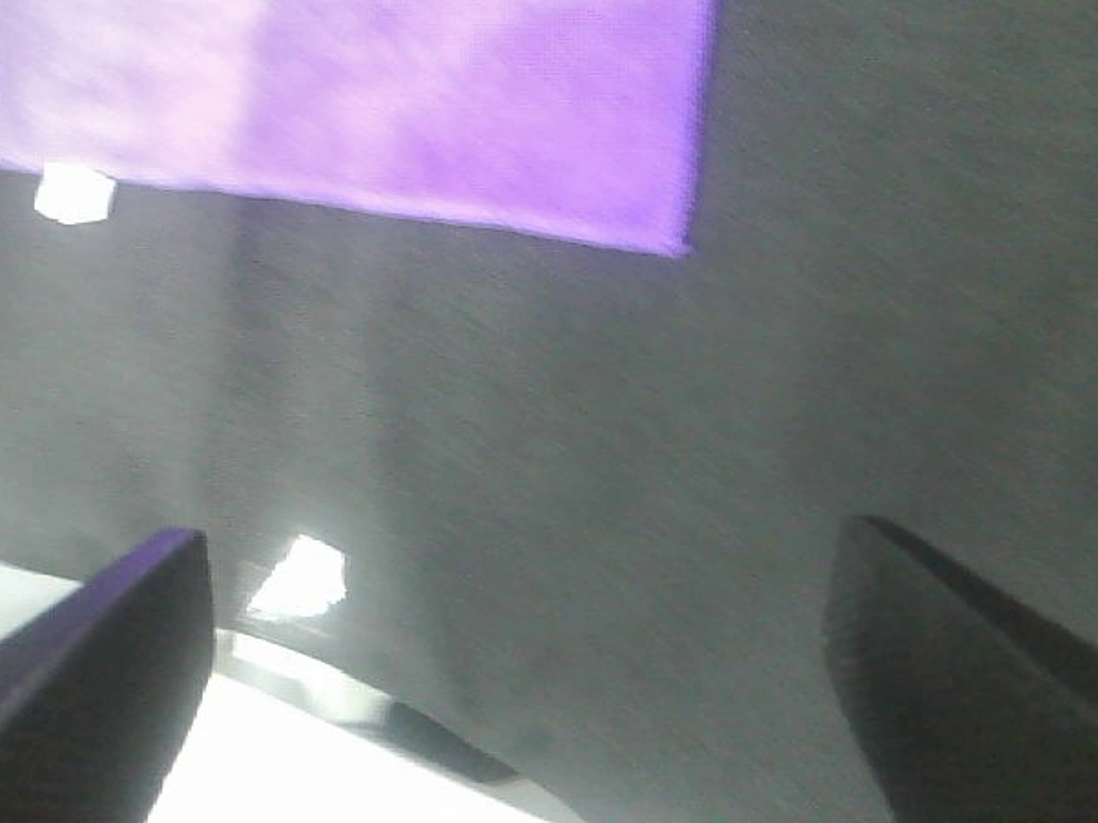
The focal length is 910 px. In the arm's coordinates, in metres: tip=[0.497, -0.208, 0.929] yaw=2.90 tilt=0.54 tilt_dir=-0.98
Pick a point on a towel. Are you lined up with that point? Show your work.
Towel: pixel (351, 75)
Spot straight below the gripper: (738, 448)
Offset right in the image ≈ -0.146 m
Offset up in the image ≈ 0.134 m
Image right, in the arm's axes = (cos(yaw), sin(yaw)) = (cos(2.90), sin(2.90)) = (-0.971, 0.239)
Image up, in the arm's axes = (-sin(yaw), cos(yaw)) = (-0.239, -0.971)
Move = offset right * image right + offset up * image up = -0.146 * (-0.971, 0.239) + 0.134 * (-0.239, -0.971) = (0.110, -0.165) m
New position = tip + move = (0.497, -0.208) + (0.110, -0.165) = (0.607, -0.373) m
Length of the move = sqrt(0.110^2 + (-0.165)^2) = 0.198 m
Lined up (within 0.02 m)? 0.198 >= 0.02, so no
